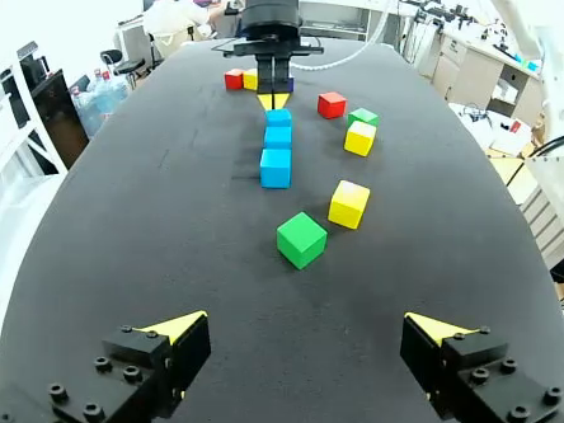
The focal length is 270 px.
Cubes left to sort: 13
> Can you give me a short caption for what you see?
Coloured cubes sit on a dark table between robot grippers in a cluttered workspace.
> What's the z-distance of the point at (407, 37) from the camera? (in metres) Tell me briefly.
Roughly 2.063 metres from the viewpoint.
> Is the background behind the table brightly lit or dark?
Brightly lit
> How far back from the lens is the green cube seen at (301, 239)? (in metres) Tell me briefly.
0.215 metres.
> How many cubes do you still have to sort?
13 cubes
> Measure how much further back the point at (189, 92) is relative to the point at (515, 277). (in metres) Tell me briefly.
Just about 0.254 metres.
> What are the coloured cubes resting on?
A dark table
